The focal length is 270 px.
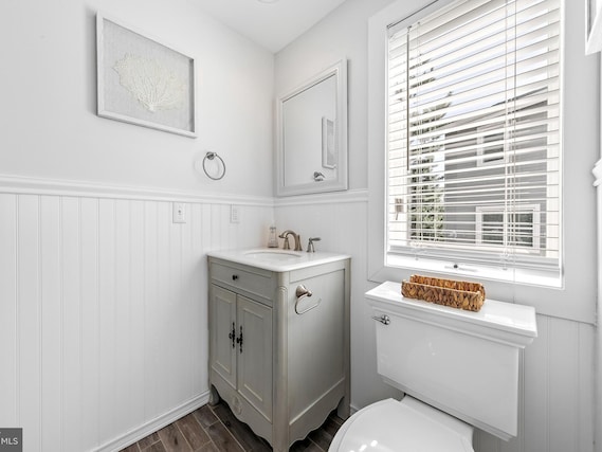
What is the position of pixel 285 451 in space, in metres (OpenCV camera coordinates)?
(-0.07, 1.00, 1.17)

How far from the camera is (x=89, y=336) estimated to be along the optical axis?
1.20 metres

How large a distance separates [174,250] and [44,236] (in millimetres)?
552

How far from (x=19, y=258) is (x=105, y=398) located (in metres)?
0.77

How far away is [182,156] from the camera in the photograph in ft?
4.98

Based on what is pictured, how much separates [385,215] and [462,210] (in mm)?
335

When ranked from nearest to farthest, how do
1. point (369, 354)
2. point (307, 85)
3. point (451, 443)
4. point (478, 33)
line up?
1. point (451, 443)
2. point (478, 33)
3. point (369, 354)
4. point (307, 85)

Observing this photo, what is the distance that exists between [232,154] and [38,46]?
986mm

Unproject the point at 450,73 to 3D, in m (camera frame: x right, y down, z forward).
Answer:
(0.65, -0.67, 1.19)

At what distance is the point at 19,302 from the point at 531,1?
2.30m

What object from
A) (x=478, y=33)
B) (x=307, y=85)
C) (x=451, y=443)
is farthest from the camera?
(x=307, y=85)

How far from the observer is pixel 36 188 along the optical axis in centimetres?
106

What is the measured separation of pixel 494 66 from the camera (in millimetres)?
1093

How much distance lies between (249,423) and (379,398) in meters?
0.68

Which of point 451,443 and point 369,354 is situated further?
point 369,354

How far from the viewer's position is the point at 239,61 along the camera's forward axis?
1795mm

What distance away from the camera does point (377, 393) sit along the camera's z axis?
1427mm

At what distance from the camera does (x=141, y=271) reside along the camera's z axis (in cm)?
136

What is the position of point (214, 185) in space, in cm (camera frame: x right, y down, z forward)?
(-56, -26, 167)

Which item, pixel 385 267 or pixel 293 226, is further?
pixel 293 226

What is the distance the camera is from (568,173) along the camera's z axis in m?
0.93

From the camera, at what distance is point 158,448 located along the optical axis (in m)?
1.29

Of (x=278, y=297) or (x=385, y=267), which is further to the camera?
(x=385, y=267)
